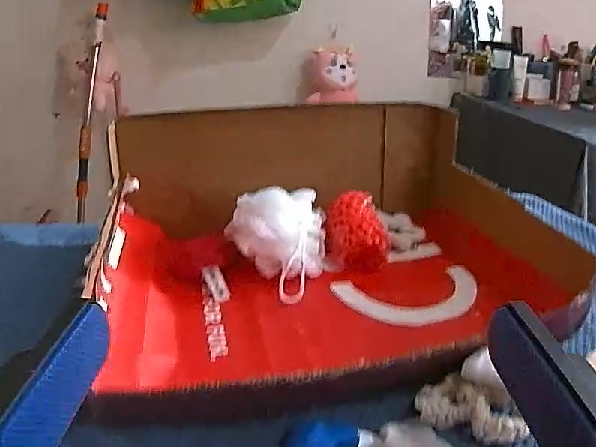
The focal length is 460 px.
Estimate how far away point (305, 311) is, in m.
0.35
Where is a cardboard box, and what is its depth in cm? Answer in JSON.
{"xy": [189, 162], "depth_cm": 45.0}
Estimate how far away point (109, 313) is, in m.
0.29
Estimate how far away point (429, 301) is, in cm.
36.7
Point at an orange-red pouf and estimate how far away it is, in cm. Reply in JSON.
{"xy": [356, 236], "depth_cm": 40.8}
